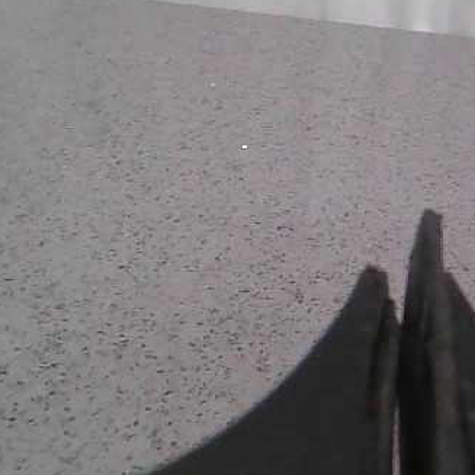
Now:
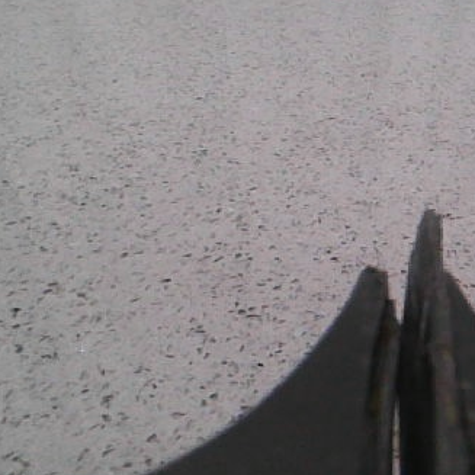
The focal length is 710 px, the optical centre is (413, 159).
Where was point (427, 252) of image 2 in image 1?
on the gripper
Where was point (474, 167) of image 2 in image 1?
hidden
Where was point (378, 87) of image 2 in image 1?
[290, 241]
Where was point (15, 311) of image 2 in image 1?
out of view
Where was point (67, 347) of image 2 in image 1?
out of view
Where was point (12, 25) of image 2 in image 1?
out of view
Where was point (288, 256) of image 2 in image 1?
hidden
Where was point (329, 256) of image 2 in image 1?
hidden
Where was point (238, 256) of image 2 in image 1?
hidden
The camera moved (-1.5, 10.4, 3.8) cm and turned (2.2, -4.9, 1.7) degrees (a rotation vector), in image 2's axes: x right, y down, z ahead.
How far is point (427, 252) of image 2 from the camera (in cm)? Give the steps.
Match in image 1: it moves with the camera, so can't triangulate
Estimated depth ≈ 11.8 cm
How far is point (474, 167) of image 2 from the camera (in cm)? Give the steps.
Match in image 1: hidden, so can't triangulate
Estimated depth ≈ 30.9 cm
